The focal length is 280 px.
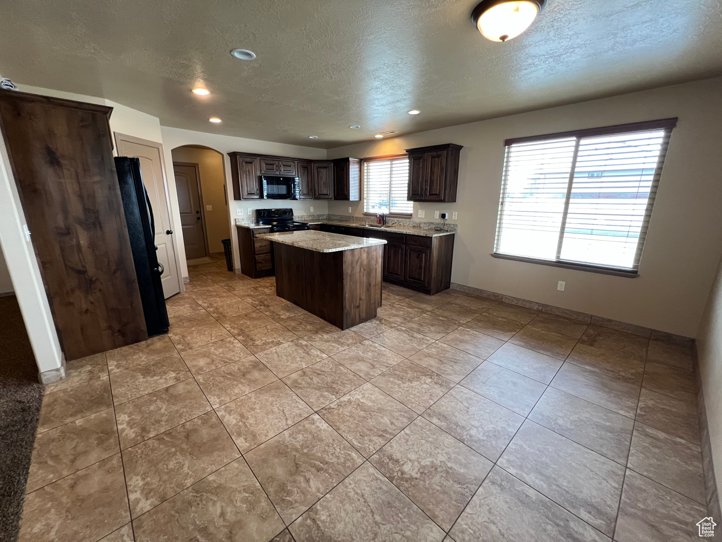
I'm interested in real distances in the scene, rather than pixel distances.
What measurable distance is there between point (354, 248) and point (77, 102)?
2.55 meters

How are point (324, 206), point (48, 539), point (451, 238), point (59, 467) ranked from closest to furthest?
point (48, 539), point (59, 467), point (451, 238), point (324, 206)

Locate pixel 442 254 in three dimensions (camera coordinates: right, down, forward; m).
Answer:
(1.25, -0.25, 4.38)

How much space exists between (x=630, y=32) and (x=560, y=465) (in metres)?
2.70

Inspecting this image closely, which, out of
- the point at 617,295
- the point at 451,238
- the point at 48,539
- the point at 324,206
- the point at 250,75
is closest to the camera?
the point at 48,539

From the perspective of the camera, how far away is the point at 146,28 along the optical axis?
182cm

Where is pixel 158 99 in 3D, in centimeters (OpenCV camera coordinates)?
(-223, -188, 311)

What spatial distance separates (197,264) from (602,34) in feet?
23.0

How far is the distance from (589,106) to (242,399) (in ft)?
14.6

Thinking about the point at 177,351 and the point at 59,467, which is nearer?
the point at 59,467

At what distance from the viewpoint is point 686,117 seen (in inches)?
103

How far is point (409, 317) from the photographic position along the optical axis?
353 cm

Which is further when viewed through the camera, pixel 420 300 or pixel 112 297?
pixel 420 300

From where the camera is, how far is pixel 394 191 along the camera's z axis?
5.38 metres

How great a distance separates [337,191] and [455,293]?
10.9 ft

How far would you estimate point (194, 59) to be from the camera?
2.21 m

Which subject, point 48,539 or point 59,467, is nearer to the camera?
point 48,539

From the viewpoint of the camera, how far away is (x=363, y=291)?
3.31 metres

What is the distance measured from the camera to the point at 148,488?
143 centimetres

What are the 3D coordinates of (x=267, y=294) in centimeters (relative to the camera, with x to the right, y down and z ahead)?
(-143, 36, 431)

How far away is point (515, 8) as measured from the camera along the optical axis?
5.08 feet

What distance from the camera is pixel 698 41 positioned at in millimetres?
1919

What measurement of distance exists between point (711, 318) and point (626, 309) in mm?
795
